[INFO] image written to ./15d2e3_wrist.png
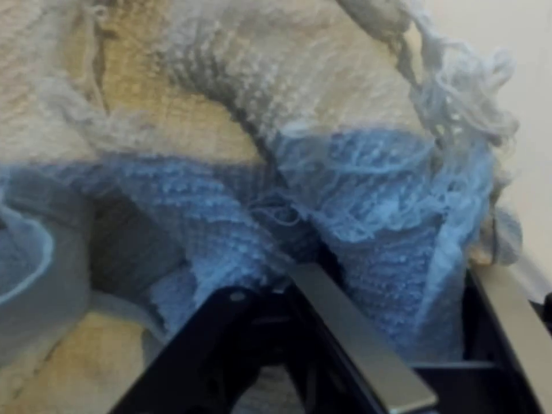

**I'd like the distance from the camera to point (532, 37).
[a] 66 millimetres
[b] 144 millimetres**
b

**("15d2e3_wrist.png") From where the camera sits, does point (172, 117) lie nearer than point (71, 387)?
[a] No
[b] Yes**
b

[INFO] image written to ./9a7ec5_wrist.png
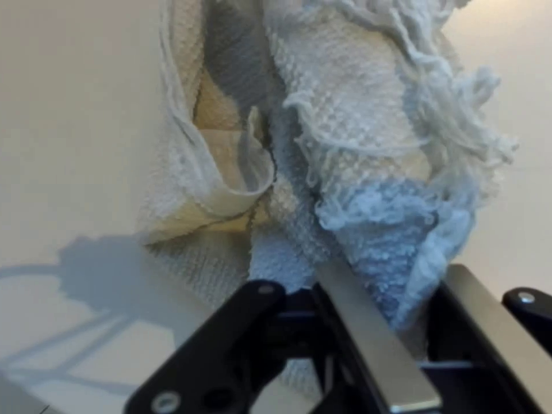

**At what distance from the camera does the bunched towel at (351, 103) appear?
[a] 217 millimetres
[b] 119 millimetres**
b

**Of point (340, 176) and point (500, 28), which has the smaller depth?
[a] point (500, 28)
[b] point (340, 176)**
b

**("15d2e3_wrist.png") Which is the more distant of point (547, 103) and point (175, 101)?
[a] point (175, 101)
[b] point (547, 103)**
b

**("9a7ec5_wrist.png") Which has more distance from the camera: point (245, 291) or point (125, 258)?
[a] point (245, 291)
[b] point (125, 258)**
b

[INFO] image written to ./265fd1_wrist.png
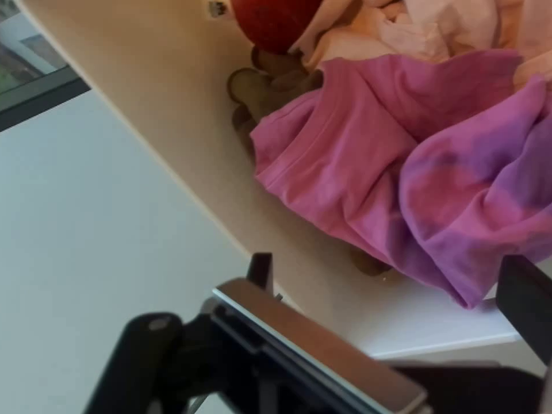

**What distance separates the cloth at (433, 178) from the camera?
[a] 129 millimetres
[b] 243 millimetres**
b

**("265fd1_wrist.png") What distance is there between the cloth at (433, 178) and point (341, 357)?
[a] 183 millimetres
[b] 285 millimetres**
a

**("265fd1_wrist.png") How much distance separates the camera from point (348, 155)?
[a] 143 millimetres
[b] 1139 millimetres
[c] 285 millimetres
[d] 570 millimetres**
c

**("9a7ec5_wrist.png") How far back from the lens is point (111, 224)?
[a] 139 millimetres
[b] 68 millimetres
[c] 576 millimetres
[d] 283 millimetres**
d

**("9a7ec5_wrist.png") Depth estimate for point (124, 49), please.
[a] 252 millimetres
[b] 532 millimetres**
a

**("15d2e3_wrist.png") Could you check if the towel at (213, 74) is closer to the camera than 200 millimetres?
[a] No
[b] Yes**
b

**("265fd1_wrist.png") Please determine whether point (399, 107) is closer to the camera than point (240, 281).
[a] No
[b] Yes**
a

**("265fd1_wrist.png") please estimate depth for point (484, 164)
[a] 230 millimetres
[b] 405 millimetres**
a

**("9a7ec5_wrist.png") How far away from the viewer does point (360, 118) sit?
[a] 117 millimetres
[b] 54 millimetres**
a

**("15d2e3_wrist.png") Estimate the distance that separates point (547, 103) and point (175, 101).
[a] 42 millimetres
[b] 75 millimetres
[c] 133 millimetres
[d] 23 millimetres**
c

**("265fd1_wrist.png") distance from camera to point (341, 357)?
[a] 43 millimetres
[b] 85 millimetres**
b

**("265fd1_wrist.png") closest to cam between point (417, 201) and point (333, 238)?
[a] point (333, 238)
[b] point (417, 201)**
b

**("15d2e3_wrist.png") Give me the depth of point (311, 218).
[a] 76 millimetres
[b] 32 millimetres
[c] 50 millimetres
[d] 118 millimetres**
d

